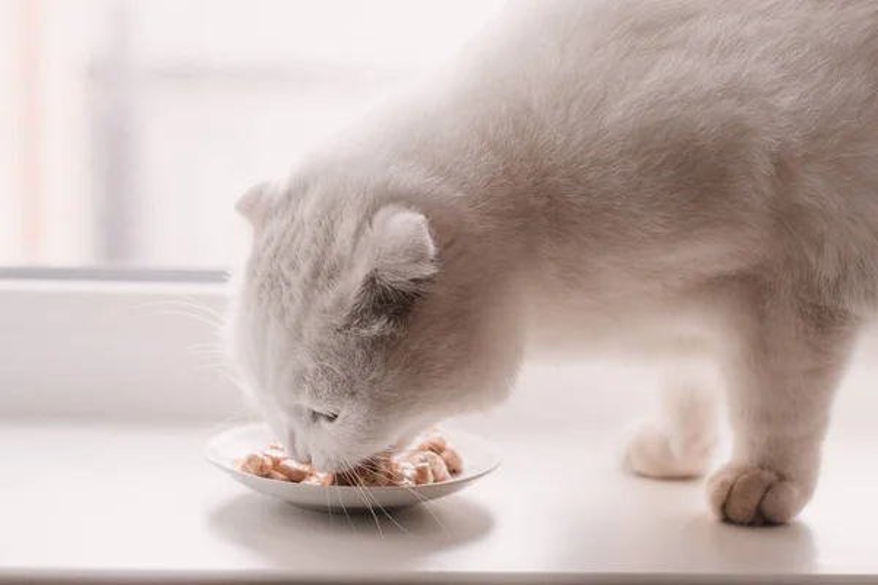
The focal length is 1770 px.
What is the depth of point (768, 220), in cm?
86.7
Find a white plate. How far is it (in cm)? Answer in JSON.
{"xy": [349, 495], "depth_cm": 87.0}
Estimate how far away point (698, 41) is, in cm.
86.8
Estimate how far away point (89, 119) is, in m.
1.122
